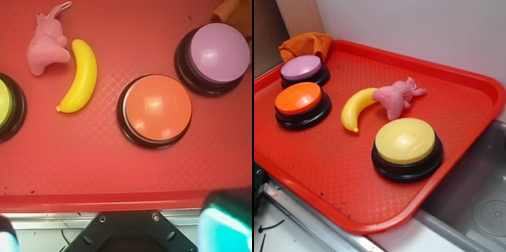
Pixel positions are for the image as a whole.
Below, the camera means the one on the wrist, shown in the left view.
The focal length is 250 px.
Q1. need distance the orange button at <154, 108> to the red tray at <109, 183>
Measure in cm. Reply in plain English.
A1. Taking depth into account, the orange button at <154, 108> and the red tray at <109, 183> are 10.1 centimetres apart.

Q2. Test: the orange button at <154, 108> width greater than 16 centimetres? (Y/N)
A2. N

